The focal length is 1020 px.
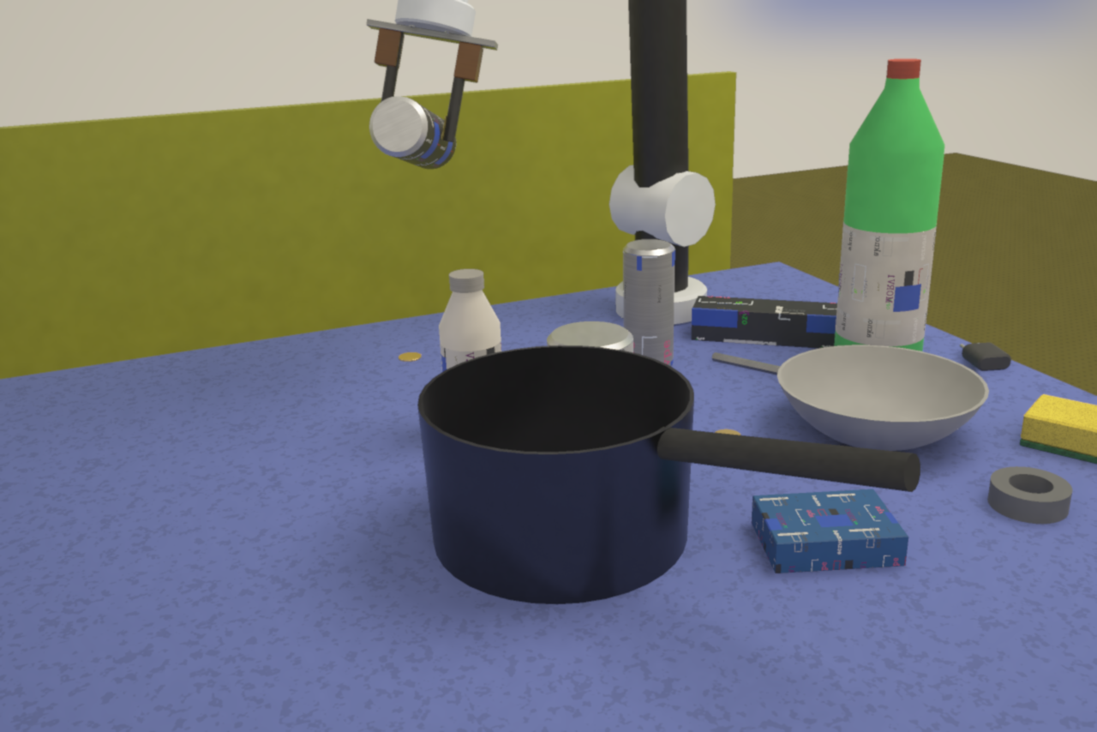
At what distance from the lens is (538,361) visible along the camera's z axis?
2.731 ft

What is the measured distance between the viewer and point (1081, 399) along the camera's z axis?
0.978m

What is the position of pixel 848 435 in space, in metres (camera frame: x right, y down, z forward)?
(0.253, 0.058, 0.860)

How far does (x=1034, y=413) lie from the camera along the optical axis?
878 millimetres

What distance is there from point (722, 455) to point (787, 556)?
0.397 feet

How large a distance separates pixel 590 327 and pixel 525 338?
12.29 inches

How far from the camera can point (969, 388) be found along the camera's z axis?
2.994 ft

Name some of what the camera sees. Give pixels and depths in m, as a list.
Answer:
- bottle (890, 217): 0.969 m

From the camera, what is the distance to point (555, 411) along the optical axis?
84.8 centimetres

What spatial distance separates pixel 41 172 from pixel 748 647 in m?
1.005

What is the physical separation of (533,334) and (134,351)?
1.734 feet

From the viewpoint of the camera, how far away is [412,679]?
62.3 centimetres

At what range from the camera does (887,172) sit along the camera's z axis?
37.62 inches

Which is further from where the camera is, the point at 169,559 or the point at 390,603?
the point at 169,559

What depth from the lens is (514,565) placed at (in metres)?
0.685

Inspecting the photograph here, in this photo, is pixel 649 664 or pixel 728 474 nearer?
pixel 649 664

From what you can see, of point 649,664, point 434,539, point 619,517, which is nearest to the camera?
point 649,664

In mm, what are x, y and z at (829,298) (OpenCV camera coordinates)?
(356, -85, 1291)
